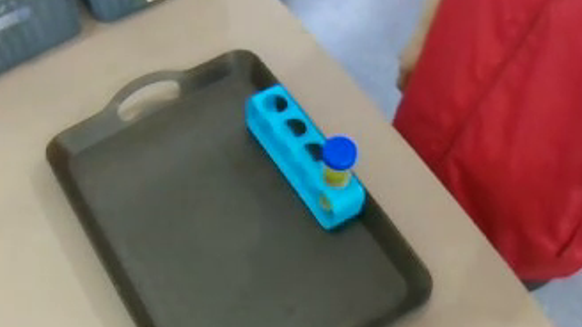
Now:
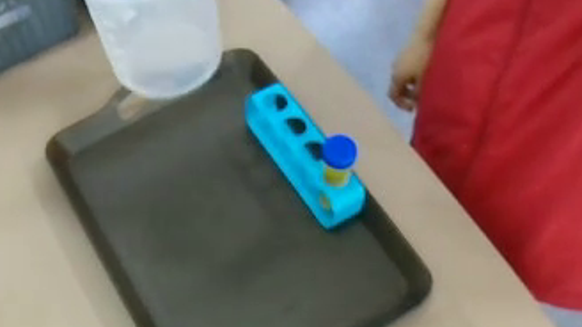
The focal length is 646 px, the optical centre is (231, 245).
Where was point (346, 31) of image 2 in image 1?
[347, 32]
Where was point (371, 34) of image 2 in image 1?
[372, 36]
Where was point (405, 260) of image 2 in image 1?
[405, 261]
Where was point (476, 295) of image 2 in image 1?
[476, 297]
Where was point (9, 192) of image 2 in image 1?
[10, 193]
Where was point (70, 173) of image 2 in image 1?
[70, 174]
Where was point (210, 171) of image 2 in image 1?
[210, 172]
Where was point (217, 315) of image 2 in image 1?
[217, 316]
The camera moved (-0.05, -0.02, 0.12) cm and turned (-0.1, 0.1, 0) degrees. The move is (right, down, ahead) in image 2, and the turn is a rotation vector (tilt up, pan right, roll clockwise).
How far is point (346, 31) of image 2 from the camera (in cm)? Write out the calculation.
Same point in image 1: (347, 32)
Lens distortion: too large to triangulate
Depth by eye ≈ 201.9 cm
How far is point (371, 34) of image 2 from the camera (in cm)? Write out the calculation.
Same point in image 1: (372, 36)
Lens distortion: too large to triangulate
Depth by eye ≈ 201.2 cm
